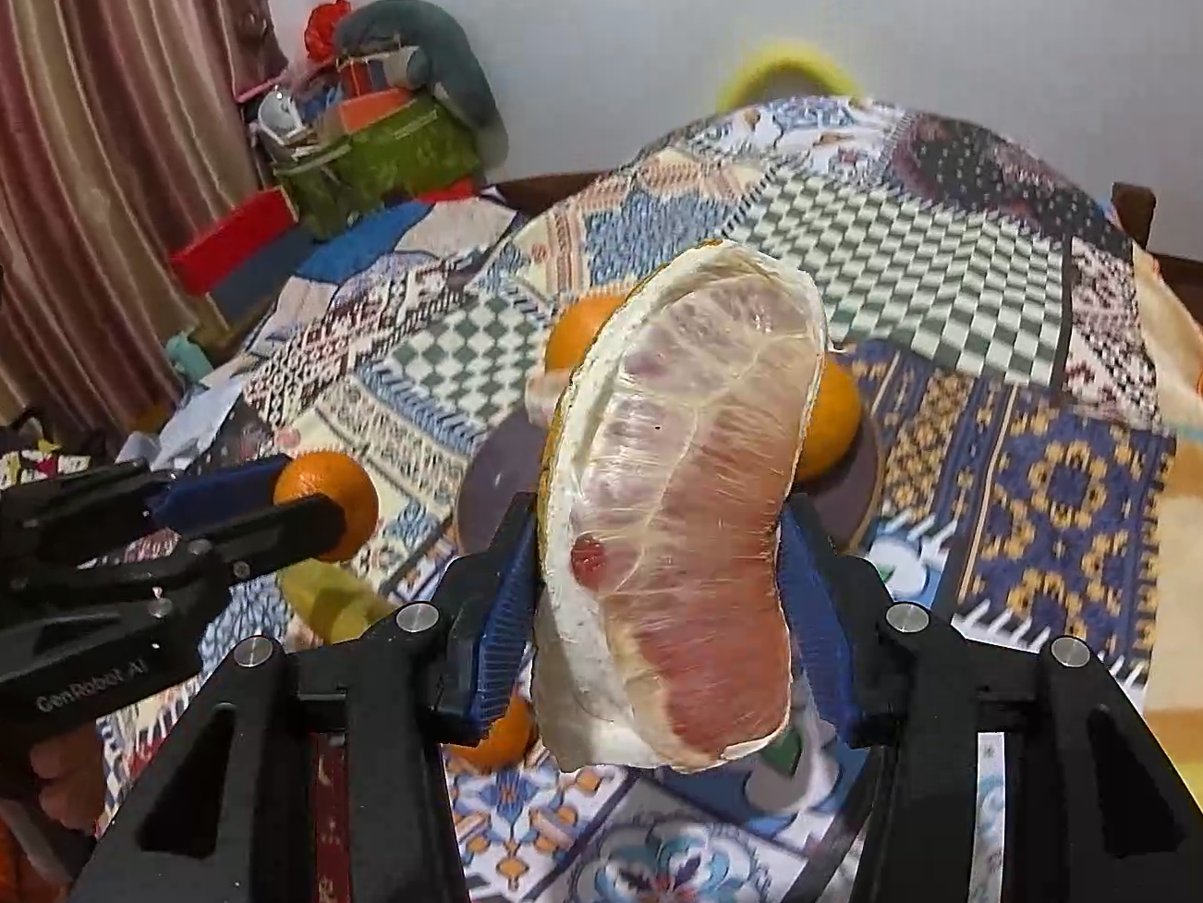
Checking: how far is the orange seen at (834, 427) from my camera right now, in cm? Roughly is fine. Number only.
22
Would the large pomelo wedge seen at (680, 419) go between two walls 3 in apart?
Yes
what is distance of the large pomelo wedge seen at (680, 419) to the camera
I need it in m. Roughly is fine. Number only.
0.11
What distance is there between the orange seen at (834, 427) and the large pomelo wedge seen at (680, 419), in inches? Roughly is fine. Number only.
5
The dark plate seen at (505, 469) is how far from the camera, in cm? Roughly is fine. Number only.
28
